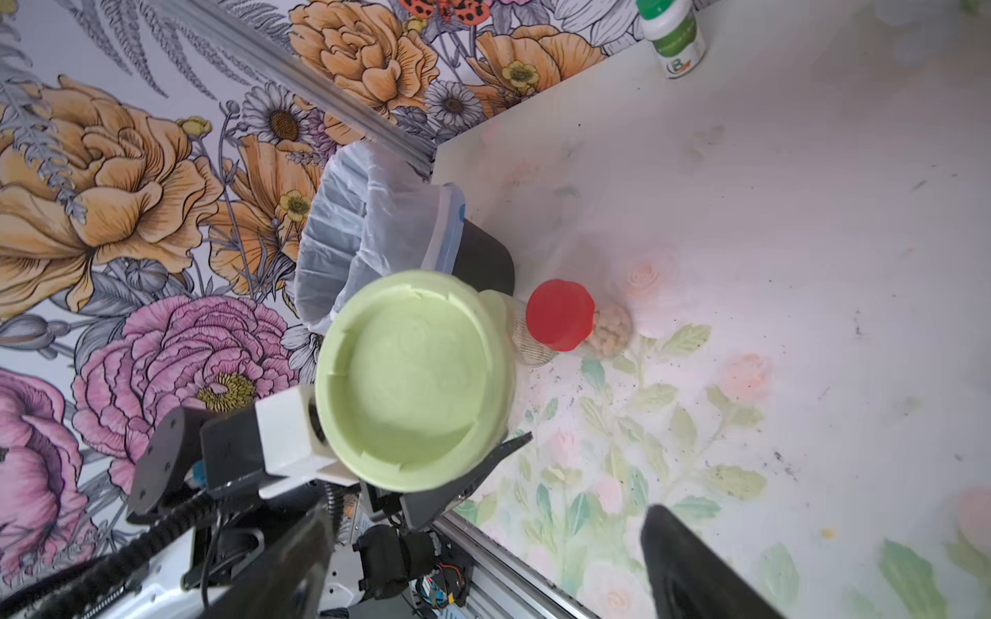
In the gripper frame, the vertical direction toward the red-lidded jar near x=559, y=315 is down.
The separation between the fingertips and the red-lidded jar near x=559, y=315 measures 27.6 centimetres.
